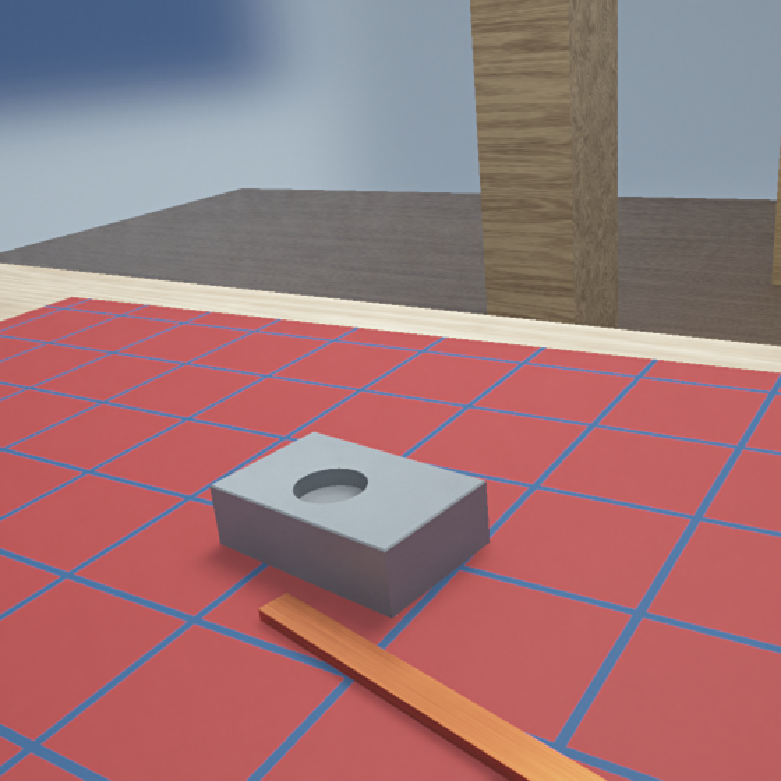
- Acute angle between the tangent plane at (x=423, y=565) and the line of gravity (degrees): 0
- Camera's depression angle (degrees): 21
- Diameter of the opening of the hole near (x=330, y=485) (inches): 1
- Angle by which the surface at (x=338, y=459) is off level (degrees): 0
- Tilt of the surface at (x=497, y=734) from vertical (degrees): 90
